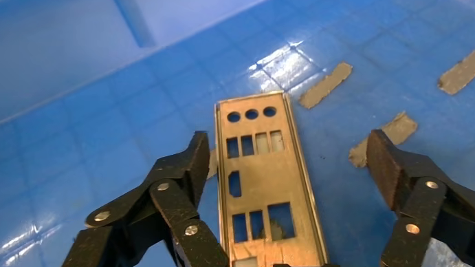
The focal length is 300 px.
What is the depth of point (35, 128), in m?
0.196
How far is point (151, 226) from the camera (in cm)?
10.7
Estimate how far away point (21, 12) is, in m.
0.169
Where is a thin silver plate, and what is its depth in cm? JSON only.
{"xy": [264, 187], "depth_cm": 15.4}
